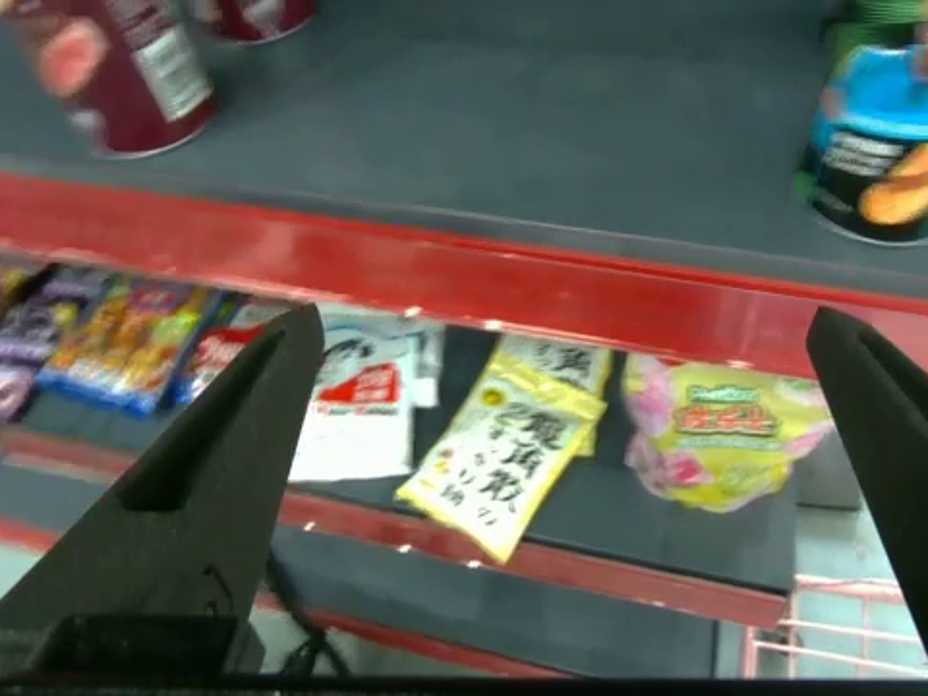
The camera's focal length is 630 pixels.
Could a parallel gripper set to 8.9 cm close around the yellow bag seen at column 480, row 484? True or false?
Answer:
false
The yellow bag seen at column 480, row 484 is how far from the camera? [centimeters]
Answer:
63.9 cm from the camera.
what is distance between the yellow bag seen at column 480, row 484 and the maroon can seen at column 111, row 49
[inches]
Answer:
My estimate is 18.8 in.
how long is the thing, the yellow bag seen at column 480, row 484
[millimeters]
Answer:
I'd guess 188 mm.
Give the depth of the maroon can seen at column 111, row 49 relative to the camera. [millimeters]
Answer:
I'd say 270 mm.
